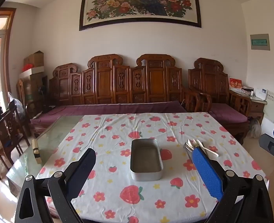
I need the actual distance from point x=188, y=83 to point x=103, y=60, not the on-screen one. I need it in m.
Straight line: 1.23 meters.
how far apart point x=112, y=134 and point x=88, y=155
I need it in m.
They're about 0.63 meters apart.
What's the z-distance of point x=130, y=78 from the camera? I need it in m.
I'd say 1.56 meters.
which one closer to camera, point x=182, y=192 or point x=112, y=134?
Point x=182, y=192 is closer.
